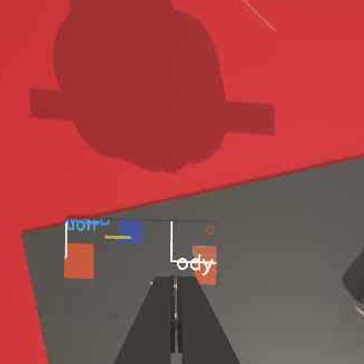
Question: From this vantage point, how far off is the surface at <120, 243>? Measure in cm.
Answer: 21.9

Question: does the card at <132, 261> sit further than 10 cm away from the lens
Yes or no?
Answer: Yes

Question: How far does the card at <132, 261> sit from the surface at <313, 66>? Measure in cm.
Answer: 14.2

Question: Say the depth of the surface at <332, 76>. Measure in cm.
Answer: 21.1

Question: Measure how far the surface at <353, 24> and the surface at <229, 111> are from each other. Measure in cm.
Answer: 7.6

